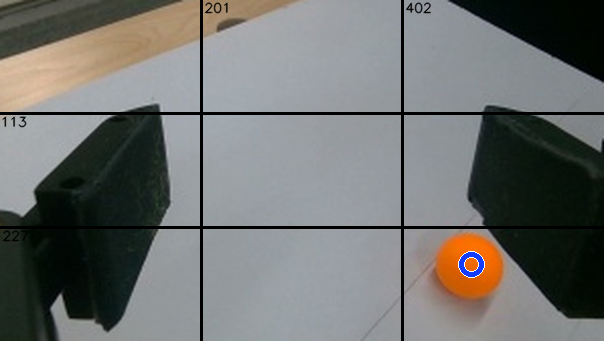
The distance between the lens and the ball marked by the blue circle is 26.4 centimetres.
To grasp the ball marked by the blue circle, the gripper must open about 4.0 centimetres.
